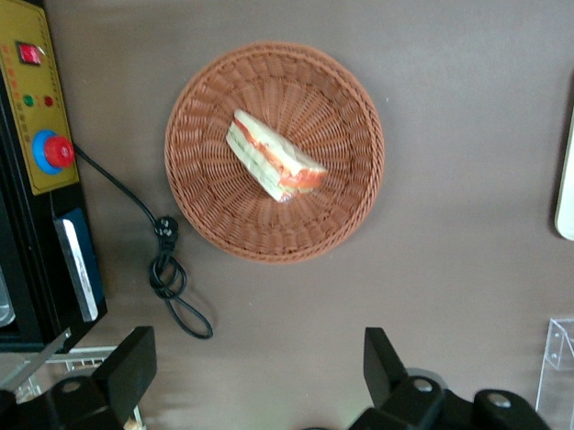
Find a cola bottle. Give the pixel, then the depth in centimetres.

can't see any cola bottle

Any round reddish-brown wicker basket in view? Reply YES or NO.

YES

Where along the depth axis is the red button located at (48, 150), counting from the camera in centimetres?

45.8 cm

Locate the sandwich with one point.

(273, 159)

